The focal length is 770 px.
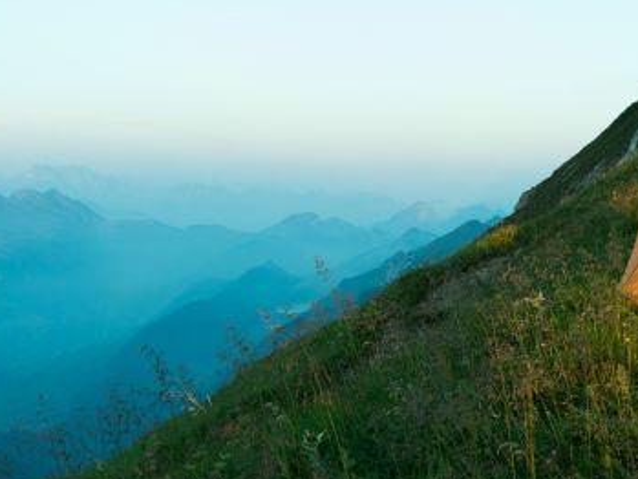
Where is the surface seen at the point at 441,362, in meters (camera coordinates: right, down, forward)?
(1.45, 1.44, 8.93)

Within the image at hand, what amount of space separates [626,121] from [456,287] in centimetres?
5325

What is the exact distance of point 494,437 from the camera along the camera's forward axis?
22.7 ft

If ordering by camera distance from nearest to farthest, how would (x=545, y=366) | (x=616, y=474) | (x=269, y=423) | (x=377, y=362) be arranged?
(x=616, y=474) → (x=545, y=366) → (x=269, y=423) → (x=377, y=362)

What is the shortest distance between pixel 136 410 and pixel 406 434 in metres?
12.3

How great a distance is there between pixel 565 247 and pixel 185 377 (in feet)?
30.6

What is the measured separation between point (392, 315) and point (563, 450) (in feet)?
47.8

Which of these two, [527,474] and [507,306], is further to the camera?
[507,306]

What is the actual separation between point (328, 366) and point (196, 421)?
4.94 meters

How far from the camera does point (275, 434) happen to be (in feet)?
30.5

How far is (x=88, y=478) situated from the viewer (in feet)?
54.4

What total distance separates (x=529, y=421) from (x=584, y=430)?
480 millimetres

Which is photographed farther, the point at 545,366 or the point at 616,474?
the point at 545,366

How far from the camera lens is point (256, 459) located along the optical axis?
30.2ft

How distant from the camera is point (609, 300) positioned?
9.43m

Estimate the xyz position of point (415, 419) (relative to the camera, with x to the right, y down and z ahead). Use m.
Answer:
(0.96, 1.75, 7.49)

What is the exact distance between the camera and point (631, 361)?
25.3 feet

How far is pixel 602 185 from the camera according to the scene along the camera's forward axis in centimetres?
3184

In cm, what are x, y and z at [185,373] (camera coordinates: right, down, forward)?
(-232, 237, 1400)

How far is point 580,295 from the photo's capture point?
963cm

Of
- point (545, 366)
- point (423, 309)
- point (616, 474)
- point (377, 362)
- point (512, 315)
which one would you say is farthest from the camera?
point (423, 309)

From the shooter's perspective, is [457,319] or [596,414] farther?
[457,319]

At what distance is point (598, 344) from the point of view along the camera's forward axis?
806 centimetres
